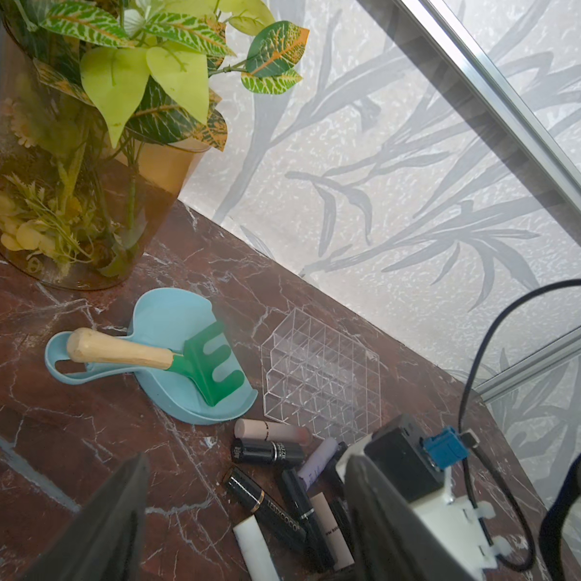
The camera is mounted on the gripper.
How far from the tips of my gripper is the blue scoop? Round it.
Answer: 28 cm
